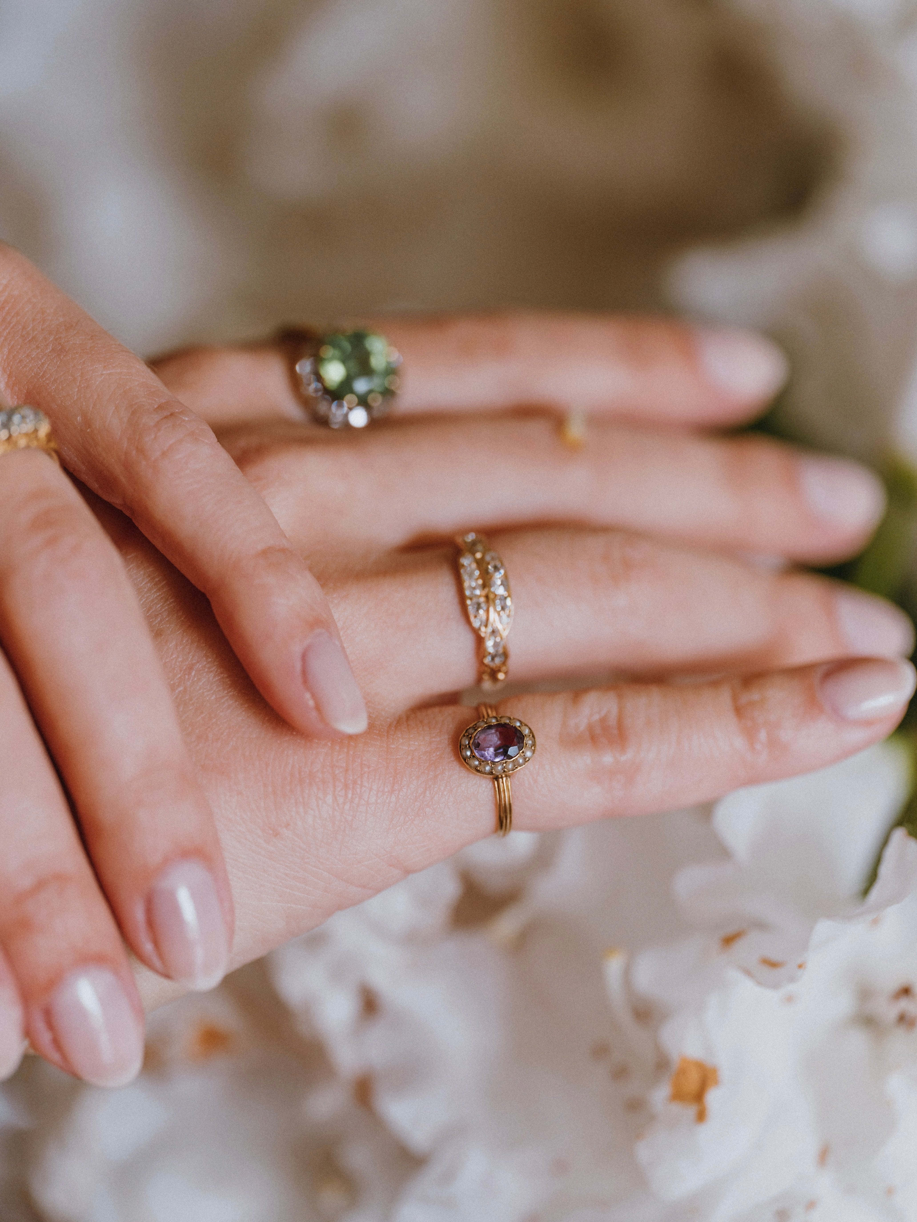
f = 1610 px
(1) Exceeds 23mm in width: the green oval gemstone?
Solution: no
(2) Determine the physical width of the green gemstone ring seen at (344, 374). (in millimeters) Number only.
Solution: 18
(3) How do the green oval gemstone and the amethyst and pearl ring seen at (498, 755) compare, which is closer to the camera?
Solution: amethyst and pearl ring
